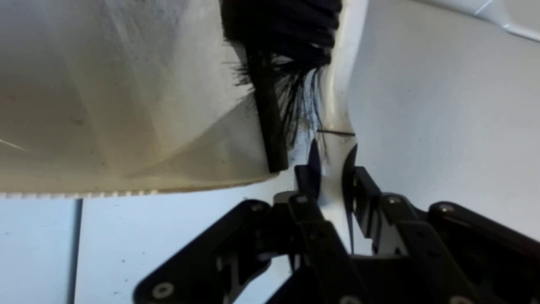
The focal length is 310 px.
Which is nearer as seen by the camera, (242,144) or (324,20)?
(324,20)

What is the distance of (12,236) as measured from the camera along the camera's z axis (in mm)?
163

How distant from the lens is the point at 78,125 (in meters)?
0.168

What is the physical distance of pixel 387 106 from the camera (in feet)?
0.770

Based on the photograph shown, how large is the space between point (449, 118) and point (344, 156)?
0.149 meters

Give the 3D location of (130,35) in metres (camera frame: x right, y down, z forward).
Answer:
(-0.080, -0.066, 0.174)

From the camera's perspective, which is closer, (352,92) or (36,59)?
(36,59)

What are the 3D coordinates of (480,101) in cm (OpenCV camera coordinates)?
(17.9, -4.5, 26.7)

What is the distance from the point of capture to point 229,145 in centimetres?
18.5

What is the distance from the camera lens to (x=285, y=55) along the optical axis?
153mm

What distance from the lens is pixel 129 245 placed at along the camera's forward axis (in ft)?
0.578

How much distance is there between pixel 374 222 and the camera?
0.403ft

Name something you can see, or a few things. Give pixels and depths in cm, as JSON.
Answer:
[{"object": "bristles", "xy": [282, 33], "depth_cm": 14.7}, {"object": "cream dustpan", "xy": [127, 127], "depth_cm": 17.4}]

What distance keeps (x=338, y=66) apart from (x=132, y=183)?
0.412 feet

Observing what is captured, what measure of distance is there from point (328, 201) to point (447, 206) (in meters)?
0.054

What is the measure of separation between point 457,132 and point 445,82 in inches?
1.68

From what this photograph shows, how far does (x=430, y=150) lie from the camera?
0.245 m

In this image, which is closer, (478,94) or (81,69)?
(81,69)
